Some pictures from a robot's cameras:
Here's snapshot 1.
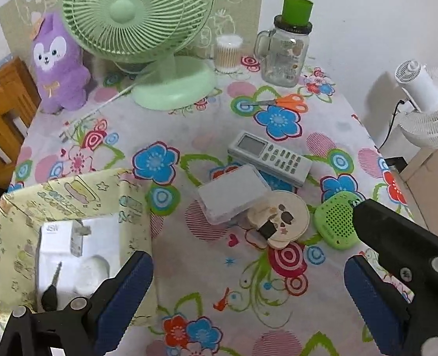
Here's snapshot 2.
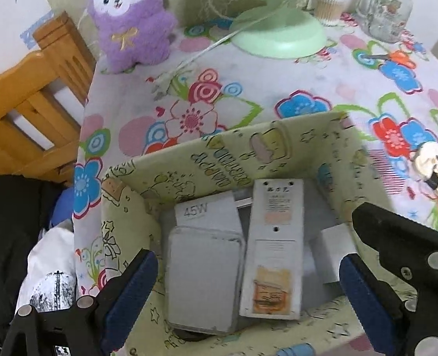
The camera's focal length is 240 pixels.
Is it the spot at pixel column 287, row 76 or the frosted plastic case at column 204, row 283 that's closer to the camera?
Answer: the frosted plastic case at column 204, row 283
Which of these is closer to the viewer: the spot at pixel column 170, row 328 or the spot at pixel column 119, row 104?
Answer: the spot at pixel column 170, row 328
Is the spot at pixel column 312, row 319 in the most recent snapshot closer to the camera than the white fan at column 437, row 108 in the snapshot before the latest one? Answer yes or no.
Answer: yes
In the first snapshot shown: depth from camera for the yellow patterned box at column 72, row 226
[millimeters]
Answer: 265 mm
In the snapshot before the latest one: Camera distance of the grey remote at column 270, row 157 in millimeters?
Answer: 338 mm
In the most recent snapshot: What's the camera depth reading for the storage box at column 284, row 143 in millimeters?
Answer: 181 mm
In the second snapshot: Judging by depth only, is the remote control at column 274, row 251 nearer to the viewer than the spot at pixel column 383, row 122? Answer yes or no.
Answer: yes
